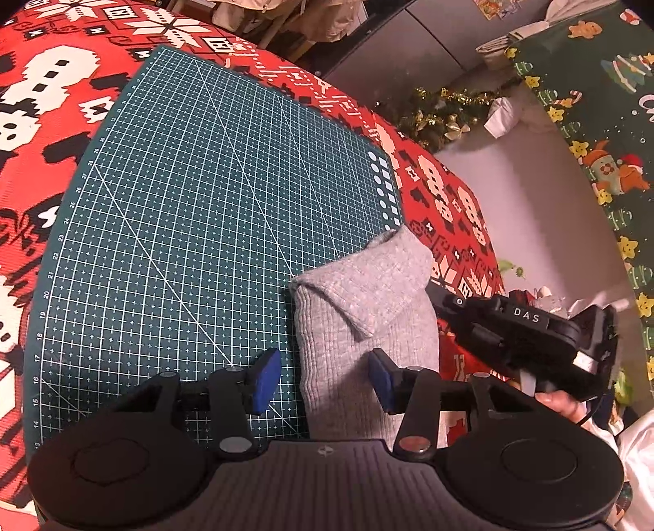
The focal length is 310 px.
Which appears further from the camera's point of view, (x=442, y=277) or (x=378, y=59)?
(x=378, y=59)

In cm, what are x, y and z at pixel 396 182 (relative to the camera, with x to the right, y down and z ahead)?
(8.6, -12.6, 35.3)

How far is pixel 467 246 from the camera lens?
43.6 cm

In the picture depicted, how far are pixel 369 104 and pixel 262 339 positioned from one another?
1.619 meters

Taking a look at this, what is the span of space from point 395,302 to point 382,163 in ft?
0.705

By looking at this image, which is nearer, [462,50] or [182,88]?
[182,88]

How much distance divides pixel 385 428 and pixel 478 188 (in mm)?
1308

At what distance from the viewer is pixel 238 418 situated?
7.1 cm

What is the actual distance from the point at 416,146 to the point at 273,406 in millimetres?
451

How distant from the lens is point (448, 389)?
0.307ft

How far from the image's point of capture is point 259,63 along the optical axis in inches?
10.51

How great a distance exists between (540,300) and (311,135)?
2.259 ft

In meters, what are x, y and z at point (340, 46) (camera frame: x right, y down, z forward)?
(0.067, -1.156, 1.139)

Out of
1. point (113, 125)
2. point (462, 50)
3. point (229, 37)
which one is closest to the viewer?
point (113, 125)

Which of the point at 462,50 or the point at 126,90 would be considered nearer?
the point at 126,90

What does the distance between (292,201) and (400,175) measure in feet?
0.666

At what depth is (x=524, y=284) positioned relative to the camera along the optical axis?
937mm

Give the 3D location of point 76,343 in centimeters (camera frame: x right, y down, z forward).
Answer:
(-11.4, 2.6, 10.3)

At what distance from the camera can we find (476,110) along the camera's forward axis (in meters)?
1.088

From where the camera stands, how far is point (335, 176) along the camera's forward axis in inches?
10.62

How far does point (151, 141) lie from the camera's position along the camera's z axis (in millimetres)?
158

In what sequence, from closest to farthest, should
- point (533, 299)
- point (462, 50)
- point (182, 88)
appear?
1. point (182, 88)
2. point (533, 299)
3. point (462, 50)

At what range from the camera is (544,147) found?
0.907 m
